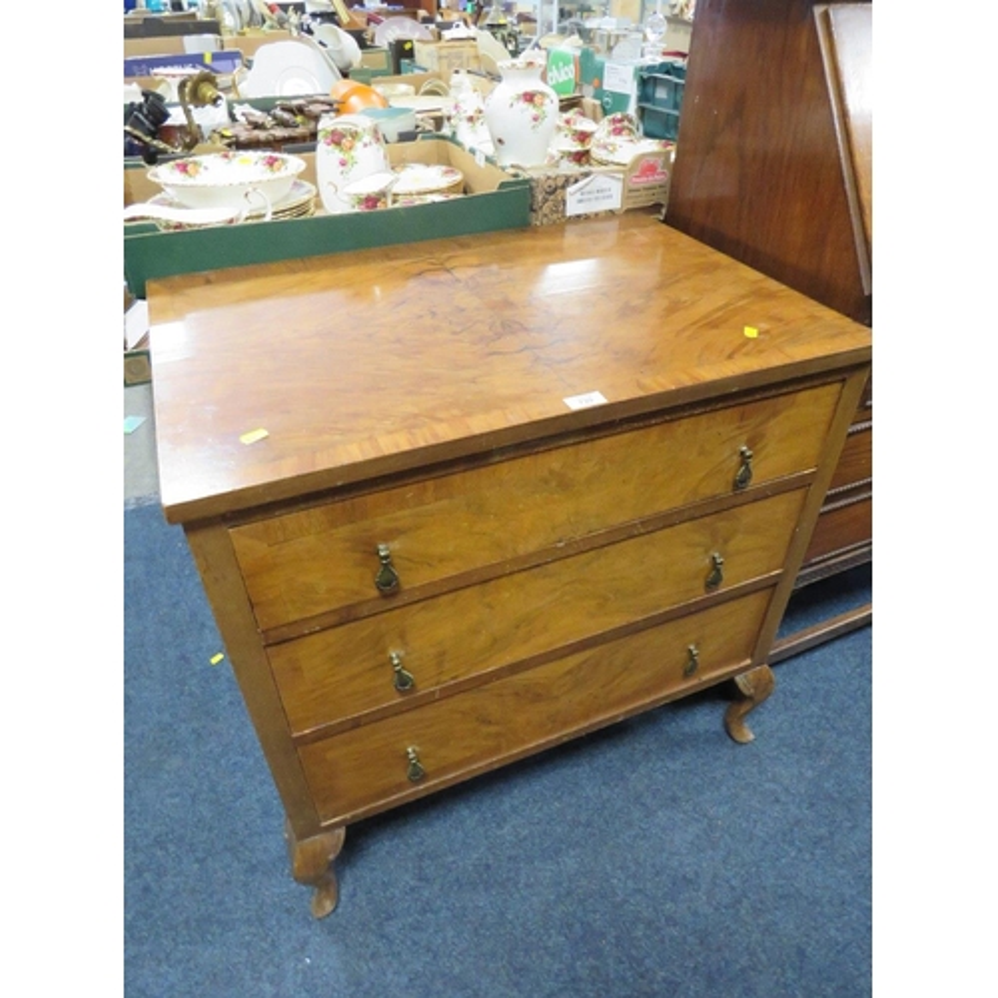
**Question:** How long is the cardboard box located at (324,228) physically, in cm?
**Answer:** 53 centimeters

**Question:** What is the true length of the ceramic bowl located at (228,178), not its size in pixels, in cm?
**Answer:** 21 centimeters

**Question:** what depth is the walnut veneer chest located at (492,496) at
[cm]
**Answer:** 100 centimeters

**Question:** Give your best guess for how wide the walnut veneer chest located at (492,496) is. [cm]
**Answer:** 79 centimeters

